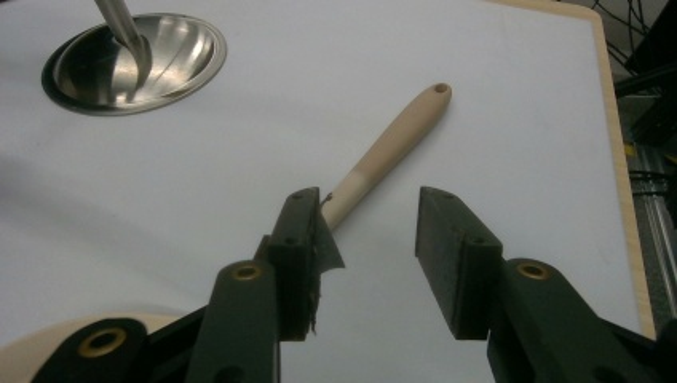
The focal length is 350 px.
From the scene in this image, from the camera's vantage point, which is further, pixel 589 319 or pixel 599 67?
pixel 599 67

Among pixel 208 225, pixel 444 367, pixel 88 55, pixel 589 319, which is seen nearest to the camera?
pixel 589 319

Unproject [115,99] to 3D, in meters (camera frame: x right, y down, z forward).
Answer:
(-0.171, -0.070, 0.265)

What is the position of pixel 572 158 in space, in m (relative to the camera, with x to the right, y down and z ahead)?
(0.160, -0.022, 0.235)

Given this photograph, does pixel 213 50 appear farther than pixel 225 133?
Yes

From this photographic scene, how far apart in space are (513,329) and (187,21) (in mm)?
367

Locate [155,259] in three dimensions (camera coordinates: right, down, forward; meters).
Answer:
(-0.101, 0.038, 0.191)

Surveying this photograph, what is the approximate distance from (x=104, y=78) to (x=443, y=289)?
309mm

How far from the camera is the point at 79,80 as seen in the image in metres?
0.27

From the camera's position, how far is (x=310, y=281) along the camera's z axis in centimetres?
7.7

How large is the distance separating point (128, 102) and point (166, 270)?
0.15 metres

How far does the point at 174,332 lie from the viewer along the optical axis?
6.3 centimetres

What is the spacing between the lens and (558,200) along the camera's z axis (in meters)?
0.21

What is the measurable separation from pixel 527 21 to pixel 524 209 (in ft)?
0.78

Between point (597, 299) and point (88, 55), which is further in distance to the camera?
point (88, 55)

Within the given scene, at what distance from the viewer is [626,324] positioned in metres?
0.17

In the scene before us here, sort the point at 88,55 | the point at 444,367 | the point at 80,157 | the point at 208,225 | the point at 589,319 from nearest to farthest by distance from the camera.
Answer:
the point at 589,319 < the point at 444,367 < the point at 208,225 < the point at 80,157 < the point at 88,55

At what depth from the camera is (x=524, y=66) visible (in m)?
0.30

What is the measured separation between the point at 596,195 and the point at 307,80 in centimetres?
22.3

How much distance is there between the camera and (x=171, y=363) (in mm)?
60

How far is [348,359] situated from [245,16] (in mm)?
336

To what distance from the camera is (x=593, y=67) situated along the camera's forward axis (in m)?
0.30

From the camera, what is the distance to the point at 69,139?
9.63 inches
